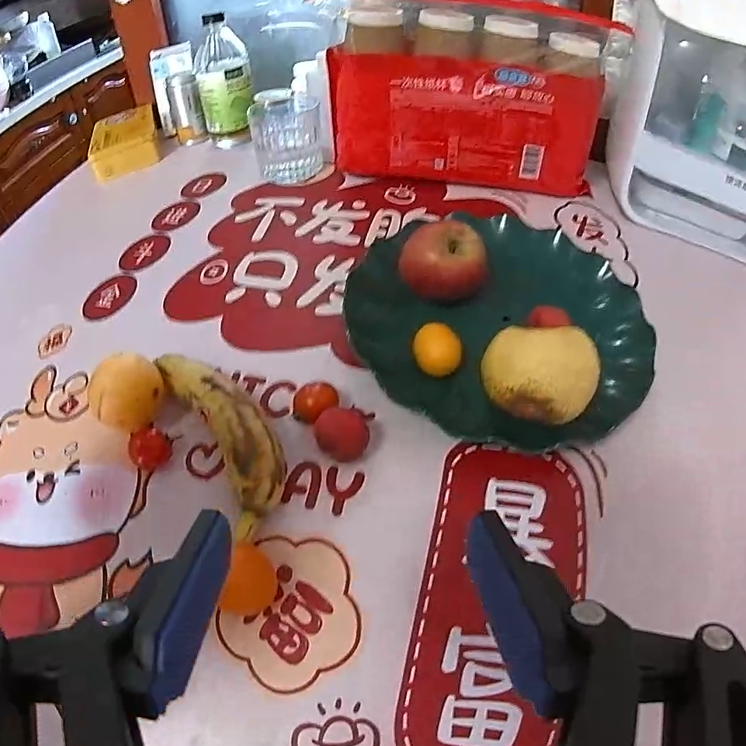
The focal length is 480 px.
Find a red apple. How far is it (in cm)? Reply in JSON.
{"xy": [443, 261], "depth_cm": 32.3}
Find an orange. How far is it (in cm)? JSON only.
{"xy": [438, 348], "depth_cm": 30.4}
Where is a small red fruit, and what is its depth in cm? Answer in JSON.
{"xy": [339, 429], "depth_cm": 27.4}
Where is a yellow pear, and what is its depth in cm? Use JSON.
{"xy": [542, 373], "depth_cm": 24.8}
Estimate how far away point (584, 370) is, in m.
0.246
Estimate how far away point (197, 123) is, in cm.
57.6
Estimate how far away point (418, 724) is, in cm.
19.9
